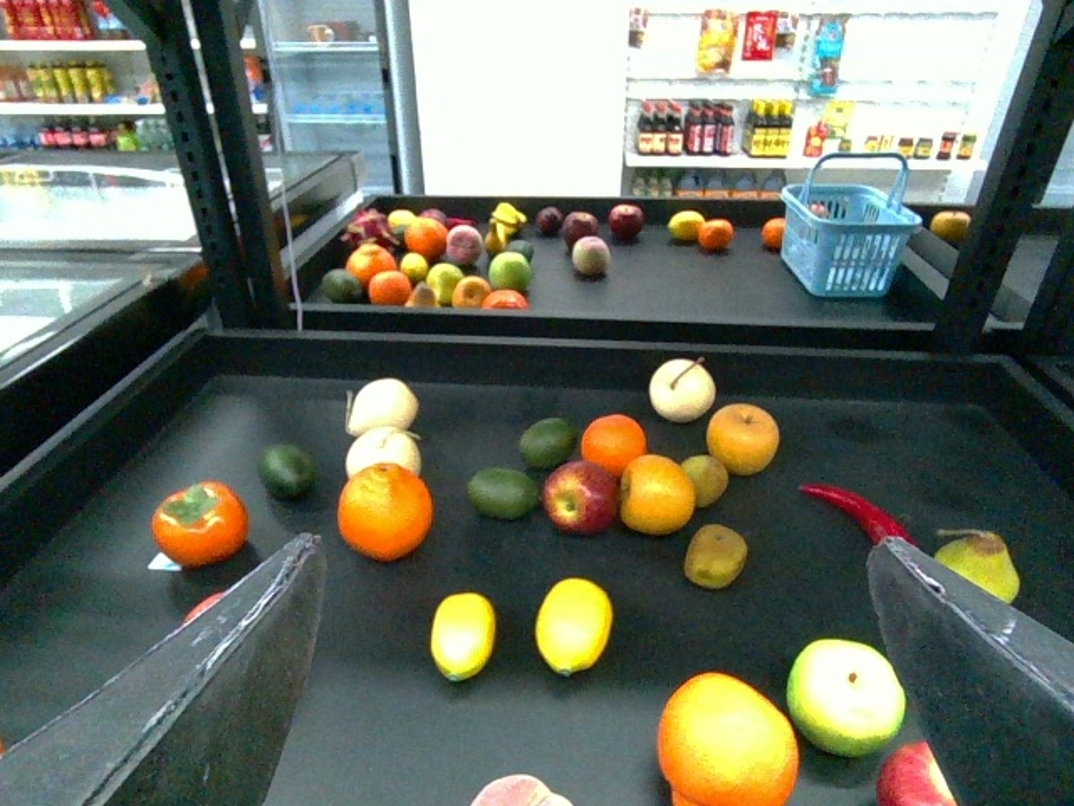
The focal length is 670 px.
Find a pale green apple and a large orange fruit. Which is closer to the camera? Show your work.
Pale green apple: at (848, 696), depth: about 50.1 cm
Large orange fruit: at (725, 743), depth: about 45.0 cm
Depths: 45.0 < 50.1
Answer: large orange fruit
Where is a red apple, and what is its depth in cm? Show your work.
Location: (583, 497)
Opposite edges: (542, 497), (618, 497)
Size in pixels = 618 - 542 = 76 px
Real size: about 8.1 cm
Distance from the camera = focal length * real size / size in pixels = 670 * 8.1 / 76 = 71.4 cm
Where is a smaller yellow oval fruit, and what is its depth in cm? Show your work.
Location: (465, 635)
Opposite edges: (463, 593), (463, 680)
Size in pixels = 680 - 593 = 87 px
Real size: about 7.5 cm
Distance from the camera = focal length * real size / size in pixels = 670 * 7.5 / 87 = 57.8 cm
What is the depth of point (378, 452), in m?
0.753
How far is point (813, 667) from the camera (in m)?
0.523
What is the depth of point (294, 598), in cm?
8.9
